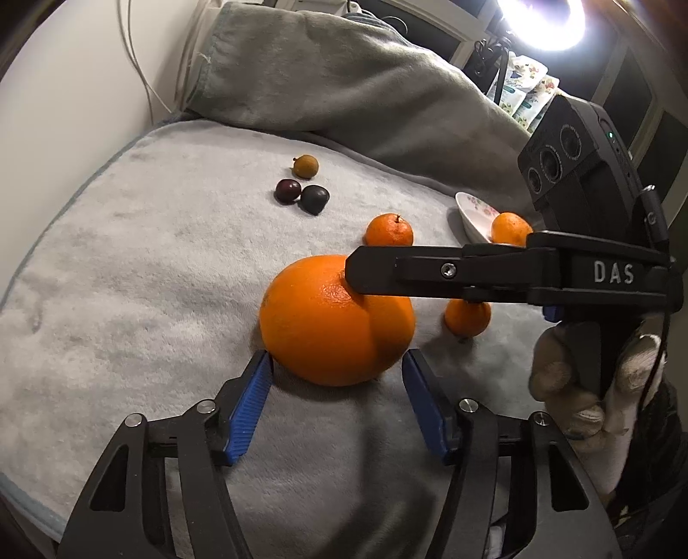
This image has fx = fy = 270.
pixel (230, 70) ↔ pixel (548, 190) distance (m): 0.37
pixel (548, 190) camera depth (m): 0.11
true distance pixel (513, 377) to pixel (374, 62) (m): 0.39
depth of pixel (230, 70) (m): 0.23
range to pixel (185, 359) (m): 0.11
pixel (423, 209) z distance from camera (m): 0.32
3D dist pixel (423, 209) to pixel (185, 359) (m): 0.31
